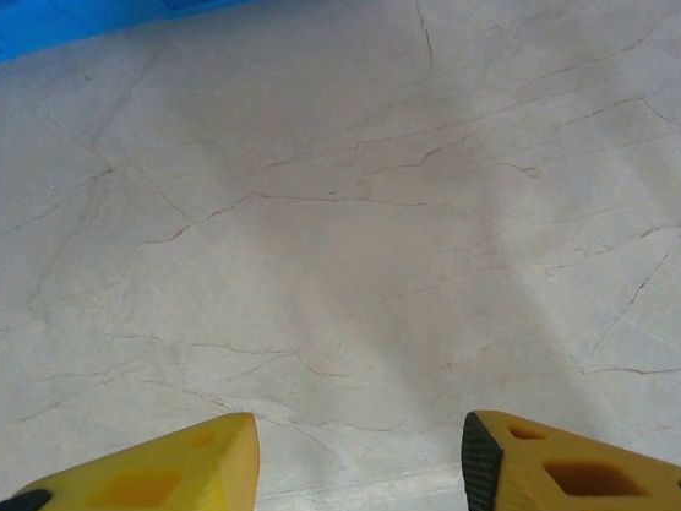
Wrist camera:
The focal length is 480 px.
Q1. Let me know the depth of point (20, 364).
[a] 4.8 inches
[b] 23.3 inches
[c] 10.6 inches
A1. [c] 10.6 inches

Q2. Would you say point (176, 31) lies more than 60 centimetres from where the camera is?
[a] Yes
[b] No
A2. [b] No

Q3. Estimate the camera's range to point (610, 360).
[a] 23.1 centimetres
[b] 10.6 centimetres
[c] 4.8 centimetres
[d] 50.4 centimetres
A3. [a] 23.1 centimetres

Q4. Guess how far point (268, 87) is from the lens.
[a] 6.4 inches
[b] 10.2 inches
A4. [b] 10.2 inches

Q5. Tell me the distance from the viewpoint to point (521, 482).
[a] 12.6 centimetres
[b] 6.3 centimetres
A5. [b] 6.3 centimetres

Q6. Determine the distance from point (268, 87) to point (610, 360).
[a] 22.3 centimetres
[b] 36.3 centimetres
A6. [a] 22.3 centimetres

